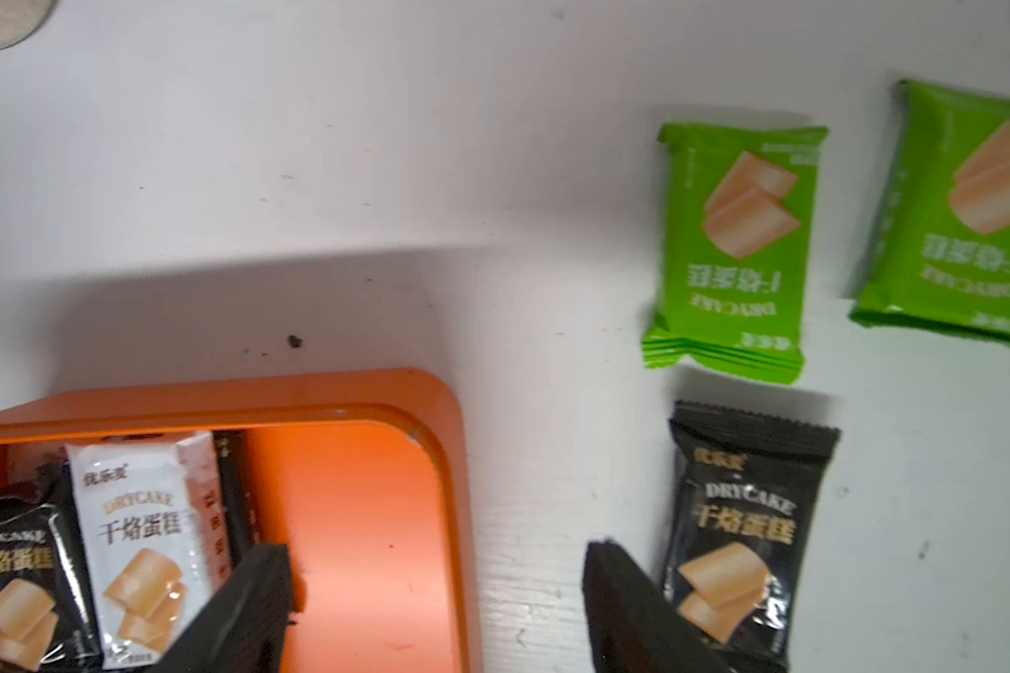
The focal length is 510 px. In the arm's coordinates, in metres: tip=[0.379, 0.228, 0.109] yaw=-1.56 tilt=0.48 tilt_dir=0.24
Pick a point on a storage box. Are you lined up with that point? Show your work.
Storage box: pixel (358, 440)
Spot straight below the gripper: (452, 480)
Offset right in the picture ≈ -0.040 m
Offset up in the picture ≈ -0.006 m, ignoring height (the point only appears above the landing spot because of the viewpoint)
Picture right, in the arm's axes = (cos(yaw), sin(yaw)) = (cos(-1.56), sin(-1.56)) = (0.011, -1.000)
Picture up, in the arm's axes = (-sin(yaw), cos(yaw)) = (1.000, 0.011)
Move = offset right * picture right + offset up * picture up = -0.040 * (0.011, -1.000) + (-0.006) * (1.000, 0.011) = (-0.006, 0.040) m
Goal = tip + move = (0.379, 0.228) + (-0.006, 0.040) = (0.373, 0.268) m
Distance to move = sqrt((-0.006)^2 + 0.040^2) = 0.040 m
Lined up (within 0.02 m)? 0.040 >= 0.02, so no
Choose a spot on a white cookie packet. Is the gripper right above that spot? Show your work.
White cookie packet: pixel (148, 508)
Spot straight below the gripper: (452, 480)
Offset right in the picture ≈ -0.104 m
Offset up in the picture ≈ -0.021 m
Picture right, in the arm's axes = (cos(yaw), sin(yaw)) = (cos(-1.56), sin(-1.56)) = (0.011, -1.000)
Picture up, in the arm's axes = (-sin(yaw), cos(yaw)) = (1.000, 0.011)
Move = offset right * picture right + offset up * picture up = -0.104 * (0.011, -1.000) + (-0.021) * (1.000, 0.011) = (-0.022, 0.104) m
Goal = tip + move = (0.379, 0.228) + (-0.022, 0.104) = (0.357, 0.332) m
Distance to move = sqrt((-0.022)^2 + 0.104^2) = 0.106 m
Lined up (within 0.02 m)? 0.106 >= 0.02, so no
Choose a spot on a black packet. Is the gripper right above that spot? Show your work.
Black packet: pixel (18, 530)
Spot straight below the gripper: (452, 480)
Offset right in the picture ≈ -0.152 m
Offset up in the picture ≈ -0.030 m
Picture right, in the arm's axes = (cos(yaw), sin(yaw)) = (cos(-1.56), sin(-1.56)) = (0.011, -1.000)
Picture up, in the arm's axes = (-sin(yaw), cos(yaw)) = (1.000, 0.011)
Move = offset right * picture right + offset up * picture up = -0.152 * (0.011, -1.000) + (-0.030) * (1.000, 0.011) = (-0.032, 0.152) m
Goal = tip + move = (0.379, 0.228) + (-0.032, 0.152) = (0.347, 0.380) m
Distance to move = sqrt((-0.032)^2 + 0.152^2) = 0.155 m
Lined up (within 0.02 m)? 0.155 >= 0.02, so no
